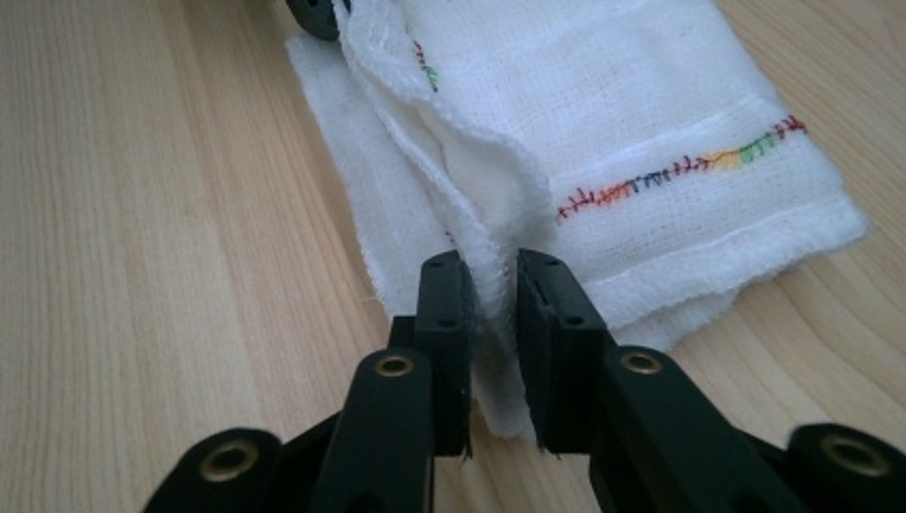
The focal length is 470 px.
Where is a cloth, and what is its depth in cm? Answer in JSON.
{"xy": [571, 129], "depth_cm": 12.6}
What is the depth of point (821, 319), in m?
0.130
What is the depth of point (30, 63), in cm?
17.1
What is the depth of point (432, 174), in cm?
9.9
